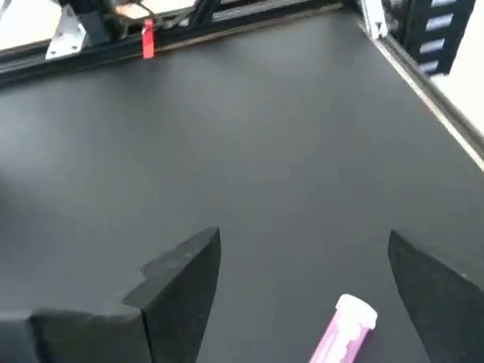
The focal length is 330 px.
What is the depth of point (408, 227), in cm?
26.5
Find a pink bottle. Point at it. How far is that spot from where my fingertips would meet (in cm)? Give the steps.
Where the fingertips would meet: pixel (306, 241), depth ≈ 11.0 cm
Pink bottle: pixel (346, 327), depth ≈ 20.8 cm
Forward = object depth - fingertip depth = 20.8 - 11.0 = 9.8 cm
Right of the fingertips ≈ 3.5 cm
Down from the fingertips ≈ 7.2 cm
Total distance = sqrt(forward^2 + right^2 + down^2) = sqrt(9.8^2 + 3.5^2 + 7.2^2) = 12.7 cm
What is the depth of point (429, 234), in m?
0.259
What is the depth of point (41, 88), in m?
0.448
